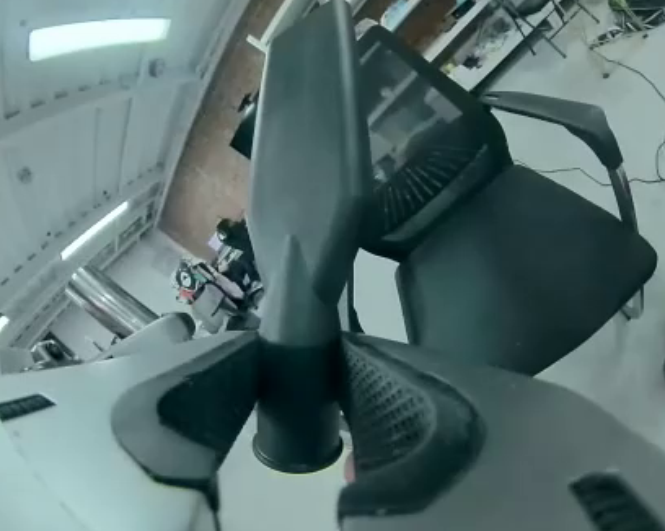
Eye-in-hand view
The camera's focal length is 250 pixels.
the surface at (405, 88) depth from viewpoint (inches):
20.4
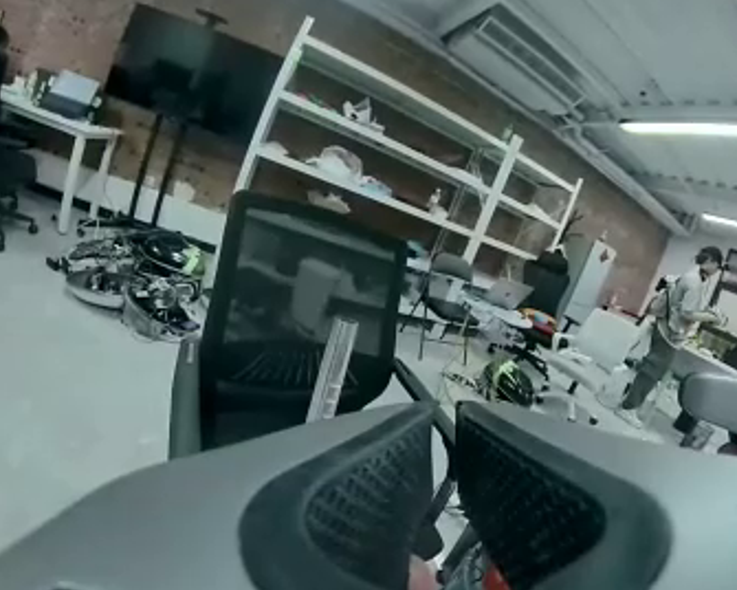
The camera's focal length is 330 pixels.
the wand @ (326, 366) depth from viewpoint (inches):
17.1
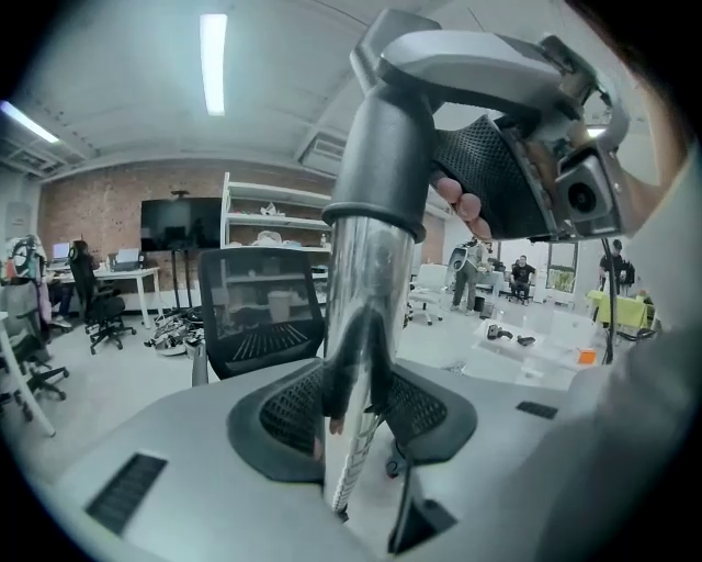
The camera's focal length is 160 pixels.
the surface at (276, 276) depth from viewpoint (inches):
27.8
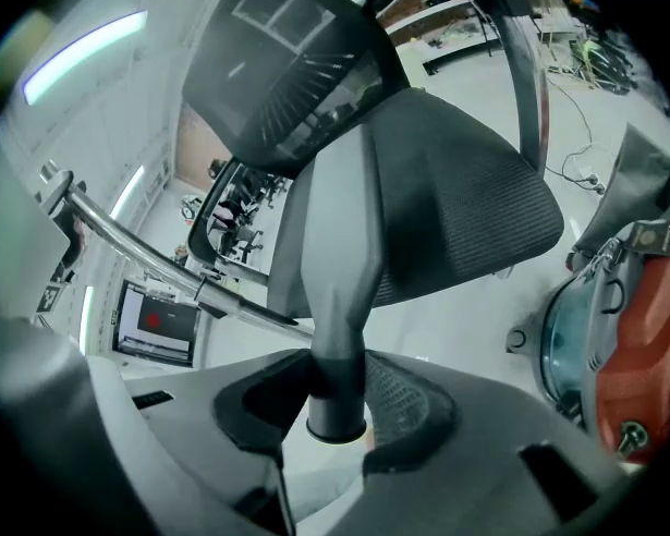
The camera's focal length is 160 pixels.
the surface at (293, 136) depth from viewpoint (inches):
14.5
